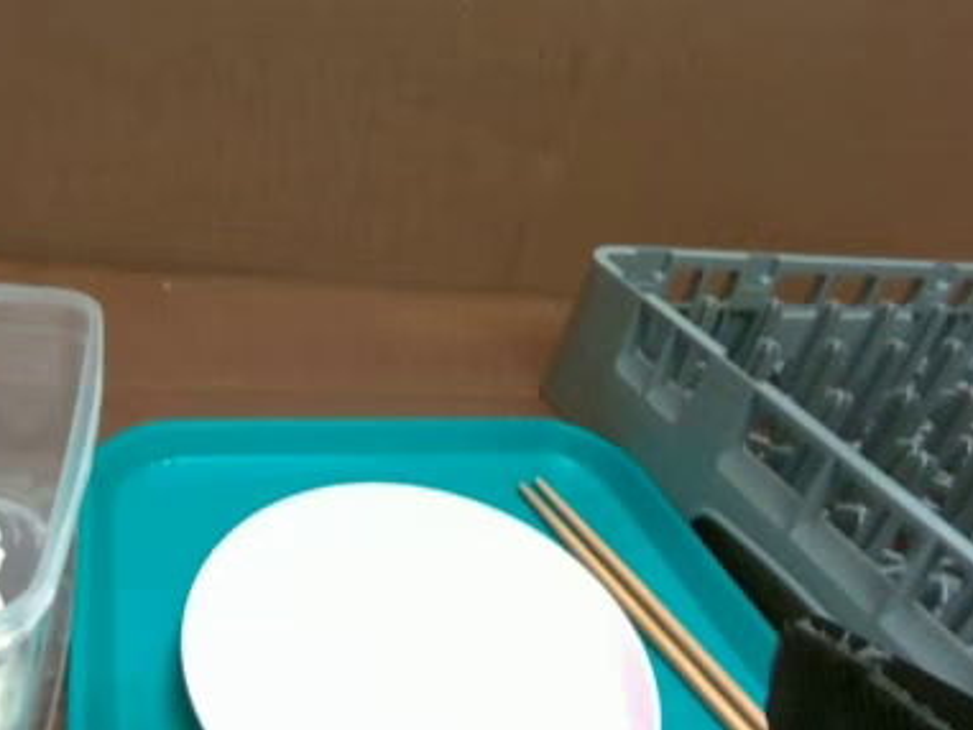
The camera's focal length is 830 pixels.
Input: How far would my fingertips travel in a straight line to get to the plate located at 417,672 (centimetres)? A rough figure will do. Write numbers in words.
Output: twenty-six centimetres
